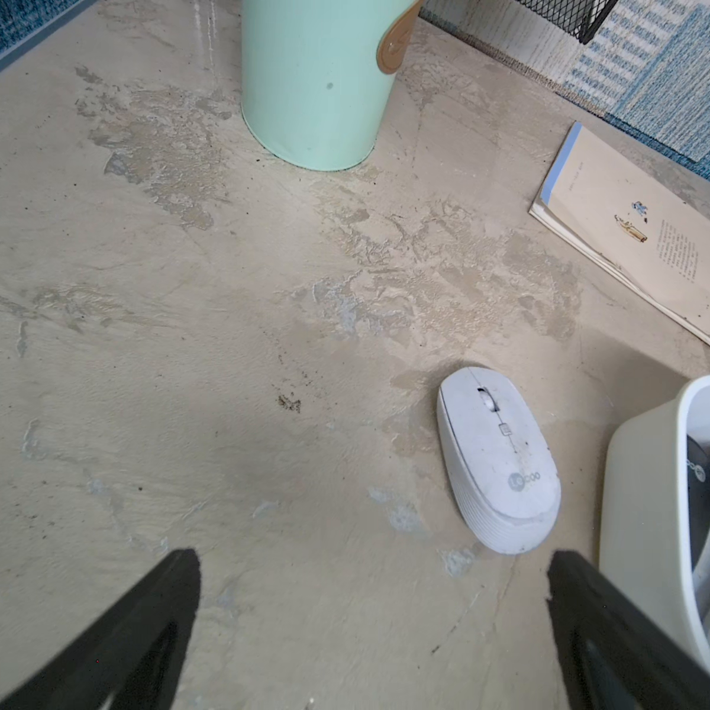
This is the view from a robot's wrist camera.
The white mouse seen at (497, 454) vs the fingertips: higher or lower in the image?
higher
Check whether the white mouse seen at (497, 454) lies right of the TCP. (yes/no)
yes
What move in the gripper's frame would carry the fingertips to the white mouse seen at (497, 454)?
right by 2.5 inches / down by 2.2 inches / forward by 4.0 inches
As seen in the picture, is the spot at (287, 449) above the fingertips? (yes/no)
yes
